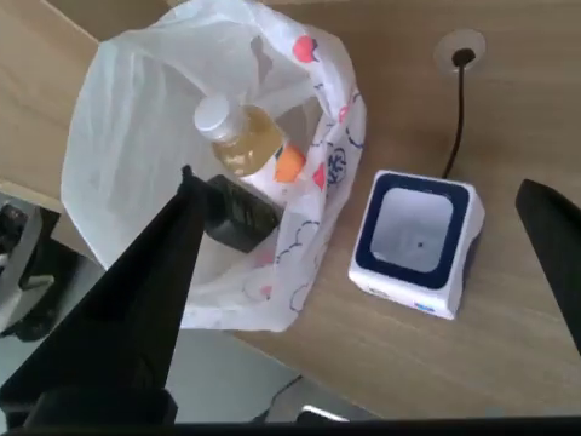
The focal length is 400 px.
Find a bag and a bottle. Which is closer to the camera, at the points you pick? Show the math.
Bag: at (224, 46), depth ≈ 42.1 cm
Bottle: at (253, 149), depth ≈ 35.8 cm
Depths: 35.8 < 42.1
Closer to the camera: bottle
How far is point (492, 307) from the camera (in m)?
0.342
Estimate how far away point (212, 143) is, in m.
0.350
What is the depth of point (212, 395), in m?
1.236
